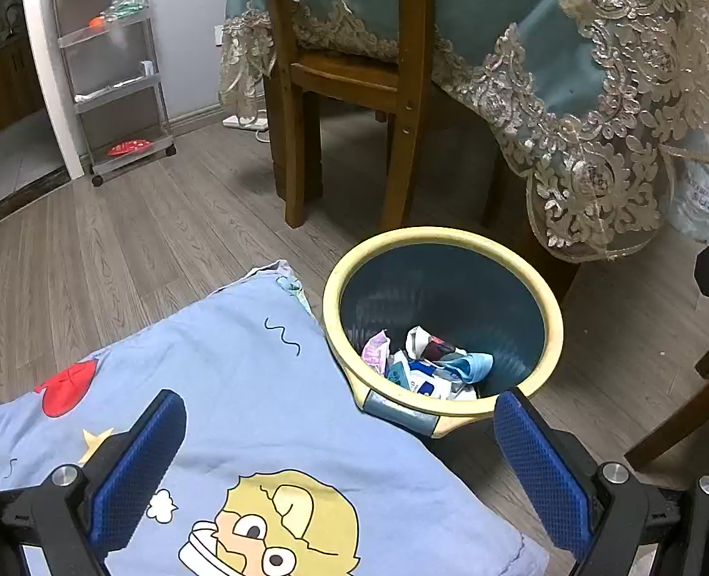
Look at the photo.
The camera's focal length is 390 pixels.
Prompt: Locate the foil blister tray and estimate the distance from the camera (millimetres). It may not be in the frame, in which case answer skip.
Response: skip

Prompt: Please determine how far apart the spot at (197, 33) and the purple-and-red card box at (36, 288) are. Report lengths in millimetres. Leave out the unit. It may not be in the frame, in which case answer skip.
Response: skip

Prompt: Give me the range from the camera to the spot at (581, 217). Report lengths in millimetres. Leave out the unit.
Response: 390

Prompt: Give a pixel on the bin, and its distance along the optical axis in millimetres. It may not be in the frame, in which case answer skip.
Response: (545, 296), 404 mm

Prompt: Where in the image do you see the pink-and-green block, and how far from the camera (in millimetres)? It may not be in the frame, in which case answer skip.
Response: skip

Prompt: Give a pixel on the floor, and its distance along the optical axis in millimetres. It may not be in the frame, in which case answer skip.
Response: (95, 256), 863 mm

